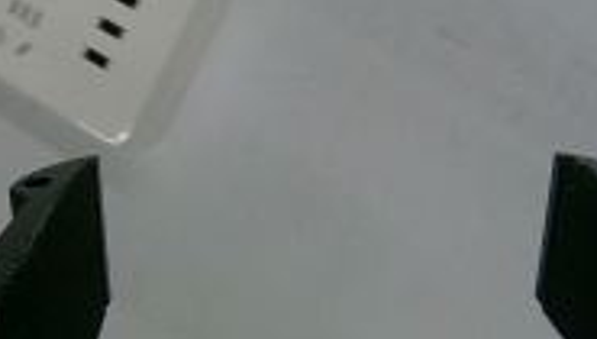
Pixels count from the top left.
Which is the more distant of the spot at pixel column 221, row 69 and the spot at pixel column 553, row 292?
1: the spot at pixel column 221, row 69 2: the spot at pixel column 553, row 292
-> 1
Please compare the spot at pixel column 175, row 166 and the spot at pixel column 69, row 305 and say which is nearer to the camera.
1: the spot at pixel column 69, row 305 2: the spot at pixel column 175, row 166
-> 1
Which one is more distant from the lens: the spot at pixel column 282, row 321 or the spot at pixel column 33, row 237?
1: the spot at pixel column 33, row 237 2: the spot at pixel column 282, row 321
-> 2
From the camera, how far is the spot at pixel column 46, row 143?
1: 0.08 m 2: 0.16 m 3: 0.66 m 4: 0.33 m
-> 4
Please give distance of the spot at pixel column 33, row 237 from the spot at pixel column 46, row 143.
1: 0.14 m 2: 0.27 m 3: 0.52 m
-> 2
